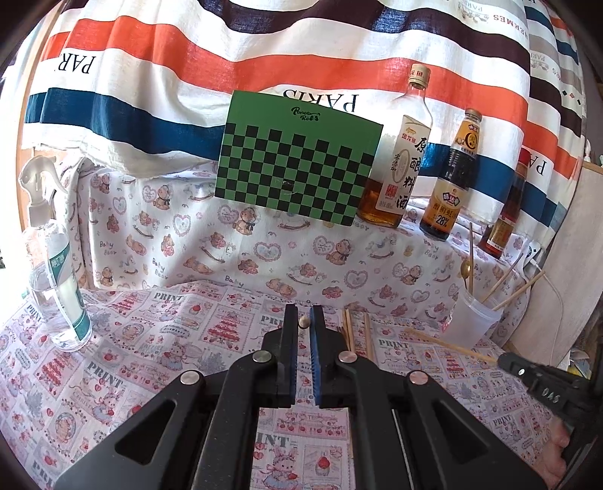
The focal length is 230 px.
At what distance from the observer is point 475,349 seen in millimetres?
323

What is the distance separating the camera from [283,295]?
0.357 m

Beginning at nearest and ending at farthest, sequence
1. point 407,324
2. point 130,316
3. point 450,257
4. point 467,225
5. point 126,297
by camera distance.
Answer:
point 130,316, point 126,297, point 450,257, point 407,324, point 467,225

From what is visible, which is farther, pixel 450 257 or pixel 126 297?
pixel 450 257

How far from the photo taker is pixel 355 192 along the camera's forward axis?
259 mm

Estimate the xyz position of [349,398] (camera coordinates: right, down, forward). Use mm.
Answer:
(17, 50, 66)

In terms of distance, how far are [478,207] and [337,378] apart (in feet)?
1.274

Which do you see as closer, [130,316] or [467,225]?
[130,316]

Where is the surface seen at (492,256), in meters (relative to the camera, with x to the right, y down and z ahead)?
(0.404, 0.011, 0.364)

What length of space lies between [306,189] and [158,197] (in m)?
0.211

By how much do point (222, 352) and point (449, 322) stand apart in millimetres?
361

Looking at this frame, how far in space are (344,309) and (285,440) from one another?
233 millimetres

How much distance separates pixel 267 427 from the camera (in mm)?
167

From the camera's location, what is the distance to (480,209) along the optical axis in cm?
30.0

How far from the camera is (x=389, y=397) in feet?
0.204

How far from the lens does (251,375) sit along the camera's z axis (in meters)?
0.069

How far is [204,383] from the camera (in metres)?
0.066

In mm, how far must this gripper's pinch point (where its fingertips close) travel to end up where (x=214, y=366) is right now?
152

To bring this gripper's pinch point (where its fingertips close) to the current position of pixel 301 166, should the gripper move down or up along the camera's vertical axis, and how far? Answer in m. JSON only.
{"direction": "up", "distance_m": 0.130}

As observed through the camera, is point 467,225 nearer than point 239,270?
No

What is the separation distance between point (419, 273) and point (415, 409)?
12.78 inches

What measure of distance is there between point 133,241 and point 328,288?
32.7 cm

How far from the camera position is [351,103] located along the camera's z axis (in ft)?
0.982

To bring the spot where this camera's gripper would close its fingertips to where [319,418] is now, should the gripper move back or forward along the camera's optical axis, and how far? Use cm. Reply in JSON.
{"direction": "forward", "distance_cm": 5.6}

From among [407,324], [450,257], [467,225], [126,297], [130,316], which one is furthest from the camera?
[467,225]

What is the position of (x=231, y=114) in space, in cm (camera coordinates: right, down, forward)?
(-7.6, -15.2, 21.5)

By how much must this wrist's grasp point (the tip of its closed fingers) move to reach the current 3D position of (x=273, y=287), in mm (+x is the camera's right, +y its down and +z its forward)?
(-40, 20, 219)
